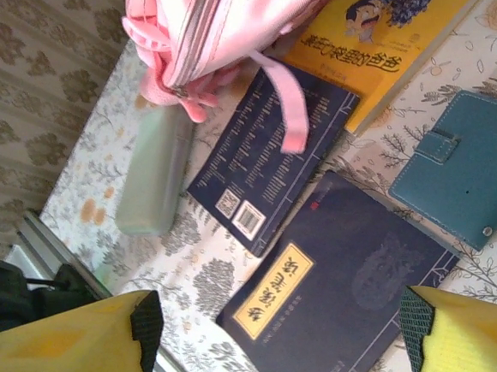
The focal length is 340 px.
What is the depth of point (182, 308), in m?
0.37
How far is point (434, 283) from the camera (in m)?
0.25
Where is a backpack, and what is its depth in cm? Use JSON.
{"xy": [191, 56], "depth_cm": 25.6}
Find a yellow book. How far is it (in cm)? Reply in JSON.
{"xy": [349, 46], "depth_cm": 34.6}
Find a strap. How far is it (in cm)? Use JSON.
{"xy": [286, 85], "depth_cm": 31.6}
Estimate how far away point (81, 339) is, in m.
0.07
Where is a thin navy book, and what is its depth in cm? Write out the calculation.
Position in the image: (313, 317)
Edge pixels: (271, 250), (391, 341)
Apparent size = sqrt((391 - 271)**2 + (341 - 250)**2) = 151 px
Real size ~ 12.7 cm
Distance = focal length * real size / apparent size = 340 * 12.7 / 151 = 28.6 cm
